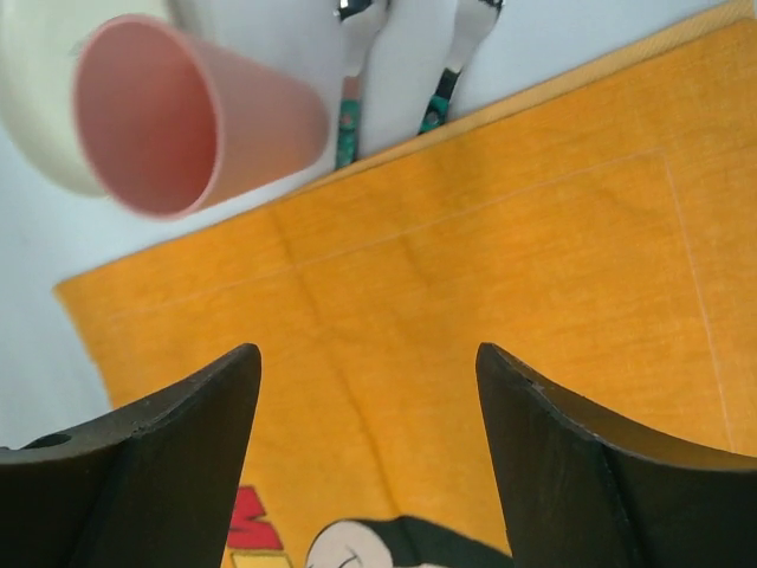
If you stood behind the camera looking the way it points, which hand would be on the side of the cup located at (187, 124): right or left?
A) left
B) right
A) left
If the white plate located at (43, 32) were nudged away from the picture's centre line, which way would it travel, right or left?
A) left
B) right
A) left
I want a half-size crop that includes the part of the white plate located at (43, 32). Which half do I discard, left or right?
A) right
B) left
A) right
